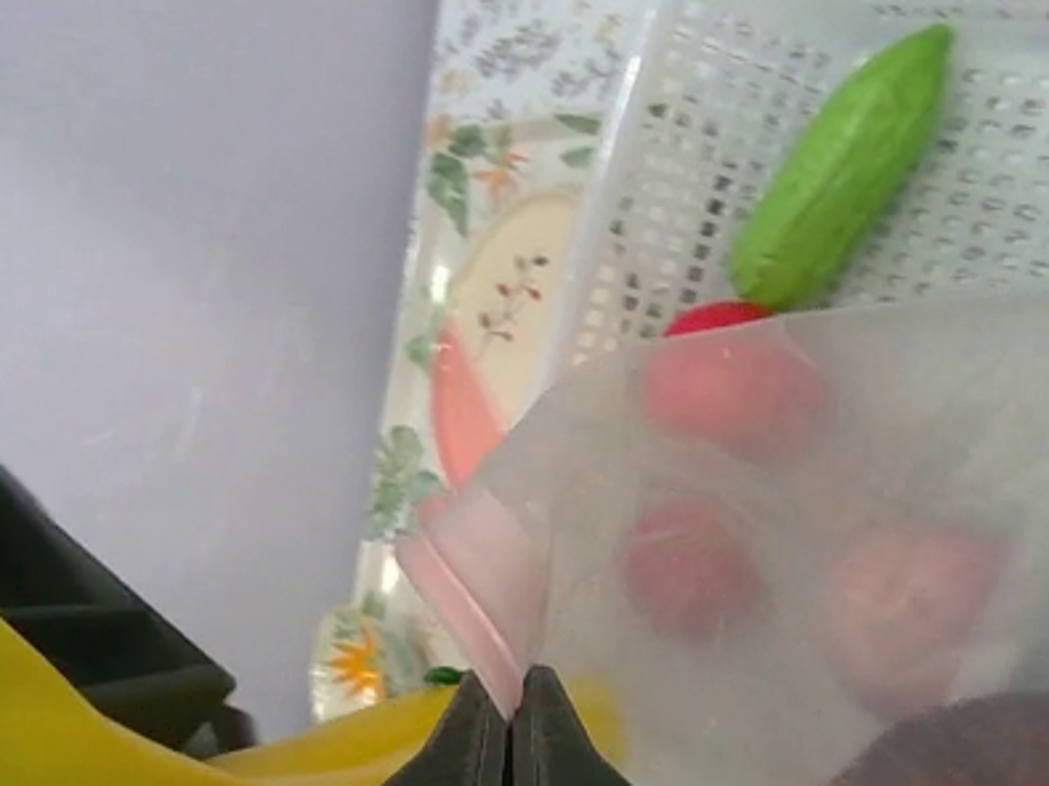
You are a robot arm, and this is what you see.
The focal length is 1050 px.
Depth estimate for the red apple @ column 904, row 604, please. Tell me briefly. 0.301 m or so.
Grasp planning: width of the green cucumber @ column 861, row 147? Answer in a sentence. I'd put it at 0.045 m.
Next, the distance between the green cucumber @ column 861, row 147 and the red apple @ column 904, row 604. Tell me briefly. Just about 0.214 m.
